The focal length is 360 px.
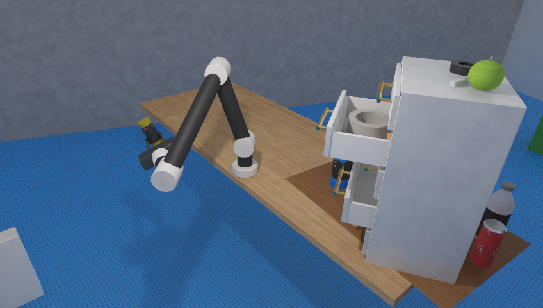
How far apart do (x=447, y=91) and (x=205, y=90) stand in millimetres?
668

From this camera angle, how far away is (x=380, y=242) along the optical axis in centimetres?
93.0

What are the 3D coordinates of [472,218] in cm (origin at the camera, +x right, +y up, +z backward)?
(45.3, -14.5, -81.7)

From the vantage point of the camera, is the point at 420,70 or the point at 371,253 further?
the point at 371,253

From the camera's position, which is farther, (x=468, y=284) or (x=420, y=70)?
(x=468, y=284)

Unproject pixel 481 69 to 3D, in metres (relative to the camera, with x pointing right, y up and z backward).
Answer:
(0.417, 0.168, -0.720)

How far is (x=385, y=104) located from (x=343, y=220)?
34.4 centimetres

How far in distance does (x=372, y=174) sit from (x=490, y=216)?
33.5cm

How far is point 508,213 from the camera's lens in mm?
978

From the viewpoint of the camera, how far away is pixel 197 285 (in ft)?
5.640

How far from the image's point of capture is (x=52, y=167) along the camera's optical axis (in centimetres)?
256.6

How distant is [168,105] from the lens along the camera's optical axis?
73.13 inches

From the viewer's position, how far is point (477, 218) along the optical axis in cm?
81.3

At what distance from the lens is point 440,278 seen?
3.033 ft

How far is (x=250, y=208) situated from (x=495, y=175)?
5.280 feet

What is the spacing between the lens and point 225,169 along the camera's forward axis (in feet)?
4.468

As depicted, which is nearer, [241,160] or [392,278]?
[392,278]
